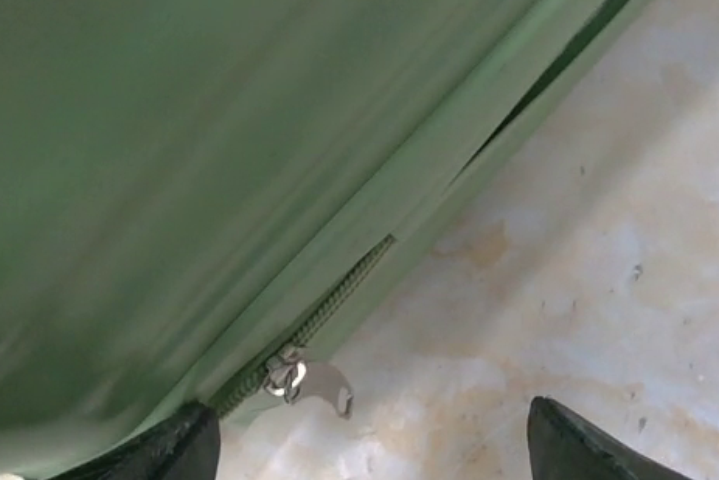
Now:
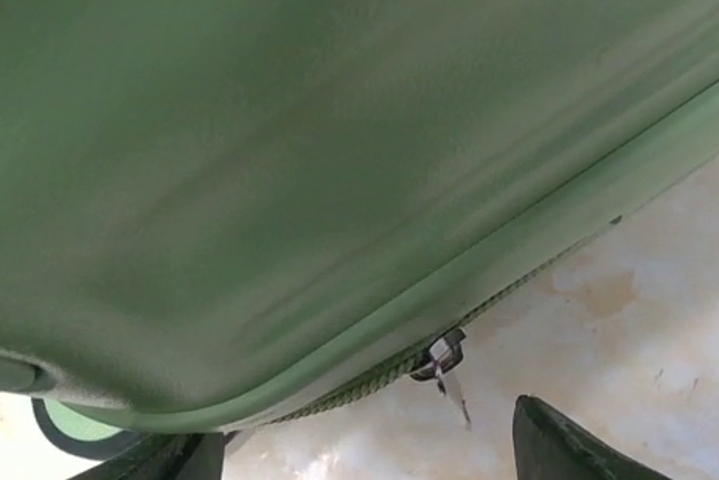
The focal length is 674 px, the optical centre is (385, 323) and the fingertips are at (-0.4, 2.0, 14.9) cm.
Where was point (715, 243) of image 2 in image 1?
[566, 181]
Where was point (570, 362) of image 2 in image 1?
[468, 312]
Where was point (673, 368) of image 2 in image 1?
[552, 298]
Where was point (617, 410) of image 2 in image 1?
[515, 345]
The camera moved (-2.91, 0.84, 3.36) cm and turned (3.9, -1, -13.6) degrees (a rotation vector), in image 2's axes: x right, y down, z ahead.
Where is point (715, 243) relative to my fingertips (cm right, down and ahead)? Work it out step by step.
Same point in image 1: (566, 181)
Lens distortion: small
Corrected for the turn = (566, 181) rotated by (-3.9, 1, 13.6) degrees = (600, 275)
Shift in x = 600 − 715 = -115 px
Pixels from centre = 600 − 385 = 215 px
Depth = (focal length × move right − pixels from centre × move ahead) ÷ shift = (674 × (-2.91) − 215 × 3.36) ÷ (-115) = (-1961.34 − 722.4) ÷ (-115) = -2683.74 ÷ (-115) = 23.3 cm
Right of the camera = (x − centre x) × depth ÷ focal length = (715 − 385) × 23.3 ÷ 674 = 11.4 cm
Down from the camera = (y − centre y) × depth ÷ focal length = (243 − 323) × 23.3 ÷ 674 = -2.8 cm
From the fingertips = (right, down, depth) − fingertips = (11.4, -2.8, 23.3) − (-0.4, 2.0, 14.9) = (11.8, -4.8, 8.4) cm
Is that point where the fingertips would close? no
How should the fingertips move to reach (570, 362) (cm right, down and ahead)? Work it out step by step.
Same point in image 1: (468, 312)
Lens distortion: small
Corrected for the turn = (468, 312) rotated by (-3.9, 1, 13.6) degrees = (475, 379)
Shift in x = 475 − 570 = -95 px
Pixels from centre = 475 − 385 = 90 px
Depth = (focal length × move right − pixels from centre × move ahead) ÷ shift = (674 × (-2.91) − 90 × 3.36) ÷ (-95) = (-1961.34 − 302.4) ÷ (-95) = -2263.74 ÷ (-95) = 23.8 cm
Right of the camera = (x − centre x) × depth ÷ focal length = (570 − 385) × 23.8 ÷ 674 = 6.5 cm
Down from the camera = (y − centre y) × depth ÷ focal length = (362 − 323) × 23.8 ÷ 674 = 1.4 cm
From the fingertips = (right, down, depth) − fingertips = (6.5, 1.4, 23.8) − (-0.4, 2.0, 14.9) = (6.9, -0.6, 8.9) cm
Is that point where the fingertips would close? no
